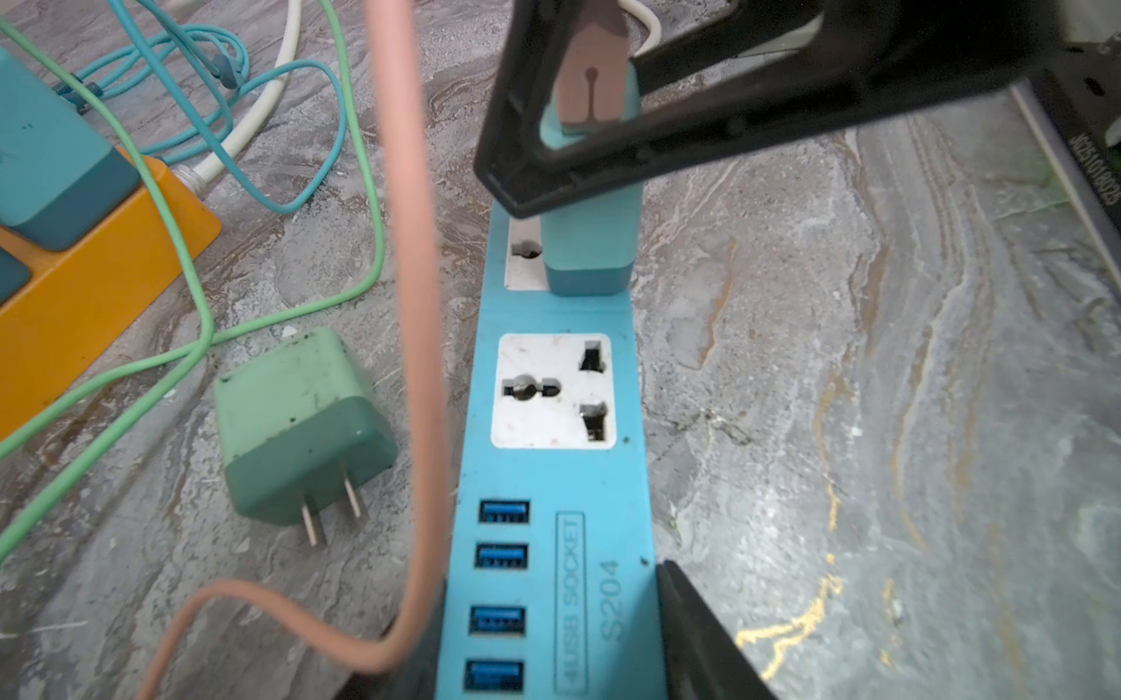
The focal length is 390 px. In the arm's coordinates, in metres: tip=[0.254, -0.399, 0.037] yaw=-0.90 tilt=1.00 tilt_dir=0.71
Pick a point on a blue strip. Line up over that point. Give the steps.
Blue strip: at (546, 479)
Going straight down, the gripper lands at: (551, 579)
Gap right in the image ≈ -0.001 m
Gap up in the image ≈ 0.020 m
Image right, in the arm's axes = (cos(yaw), sin(yaw)) = (cos(-0.90), sin(-0.90)) = (0.622, -0.783)
Image up, in the arm's axes = (-sin(yaw), cos(yaw)) = (0.783, 0.622)
Move = gap right * image right + gap up * image up = -0.001 * (0.622, -0.783) + 0.020 * (0.783, 0.622) = (0.015, 0.013) m
Goal = tip + move = (0.254, -0.399) + (0.015, 0.013) = (0.269, -0.386) m
Length of the move = sqrt(0.015^2 + 0.013^2) = 0.01985 m
Lined up already (within 0.02 m)? 0.01985 < 0.02, so yes
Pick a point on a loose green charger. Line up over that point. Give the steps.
Loose green charger: at (296, 424)
Going straight down, the gripper lands at: (551, 579)
Gap right in the image ≈ -0.071 m
Gap up in the image ≈ 0.036 m
Image right, in the arm's axes = (cos(yaw), sin(yaw)) = (cos(-0.90), sin(-0.90)) = (0.622, -0.783)
Image up, in the arm's axes = (-sin(yaw), cos(yaw)) = (0.783, 0.622)
Move = gap right * image right + gap up * image up = -0.071 * (0.622, -0.783) + 0.036 * (0.783, 0.622) = (-0.016, 0.078) m
Goal = tip + move = (0.254, -0.399) + (-0.016, 0.078) = (0.238, -0.321) m
Length of the move = sqrt((-0.016)^2 + 0.078^2) = 0.080 m
Lined up already (within 0.02 m)? 0.080 >= 0.02, so no
